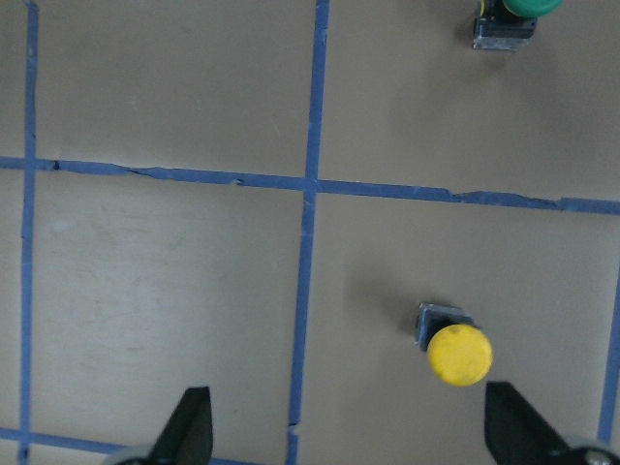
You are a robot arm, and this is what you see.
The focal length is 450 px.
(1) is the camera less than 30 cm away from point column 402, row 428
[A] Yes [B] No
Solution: B
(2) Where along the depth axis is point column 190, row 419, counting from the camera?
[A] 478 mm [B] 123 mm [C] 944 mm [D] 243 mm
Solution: B
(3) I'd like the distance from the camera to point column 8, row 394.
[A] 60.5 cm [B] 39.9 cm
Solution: B
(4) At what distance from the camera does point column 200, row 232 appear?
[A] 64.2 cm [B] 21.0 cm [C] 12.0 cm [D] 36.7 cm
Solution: D
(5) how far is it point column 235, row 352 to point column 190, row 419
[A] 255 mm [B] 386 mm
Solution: A
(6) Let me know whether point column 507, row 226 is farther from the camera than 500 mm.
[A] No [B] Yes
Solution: A
